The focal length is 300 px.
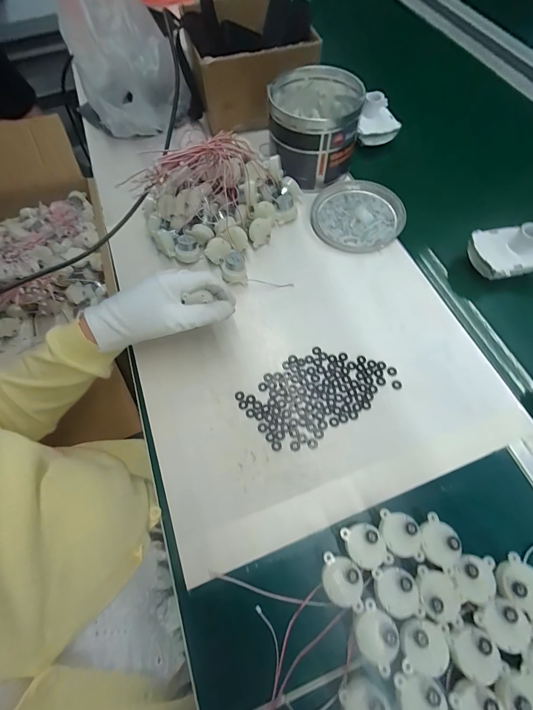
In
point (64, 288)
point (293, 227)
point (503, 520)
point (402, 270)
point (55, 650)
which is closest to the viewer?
point (55, 650)

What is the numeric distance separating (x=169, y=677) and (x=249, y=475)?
153 mm

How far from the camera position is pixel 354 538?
0.260m

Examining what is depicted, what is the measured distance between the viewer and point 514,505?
28.7 centimetres

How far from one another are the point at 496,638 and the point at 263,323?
1.131 feet

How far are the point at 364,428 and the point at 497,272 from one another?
0.255 metres

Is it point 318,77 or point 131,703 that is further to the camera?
point 318,77

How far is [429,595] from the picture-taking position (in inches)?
9.45

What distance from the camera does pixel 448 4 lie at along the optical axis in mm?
731

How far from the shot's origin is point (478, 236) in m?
0.387

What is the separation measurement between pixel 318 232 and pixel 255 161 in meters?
0.126

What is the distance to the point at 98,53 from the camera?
0.432 metres

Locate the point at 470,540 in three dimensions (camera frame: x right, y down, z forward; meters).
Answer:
(0.178, 0.162, 0.266)

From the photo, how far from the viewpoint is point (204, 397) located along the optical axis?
337mm

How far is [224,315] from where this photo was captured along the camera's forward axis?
317 millimetres

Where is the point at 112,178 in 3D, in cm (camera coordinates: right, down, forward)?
(-29.5, -33.8, 58.2)

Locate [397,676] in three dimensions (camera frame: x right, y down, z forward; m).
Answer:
(0.097, 0.237, 0.224)

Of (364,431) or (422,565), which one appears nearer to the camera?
(422,565)

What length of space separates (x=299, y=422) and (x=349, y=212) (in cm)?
32.1

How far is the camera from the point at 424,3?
75.1 cm

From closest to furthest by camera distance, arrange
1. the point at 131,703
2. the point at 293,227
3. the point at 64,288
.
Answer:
1. the point at 131,703
2. the point at 293,227
3. the point at 64,288

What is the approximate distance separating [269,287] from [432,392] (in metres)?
0.231

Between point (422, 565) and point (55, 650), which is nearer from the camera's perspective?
point (55, 650)
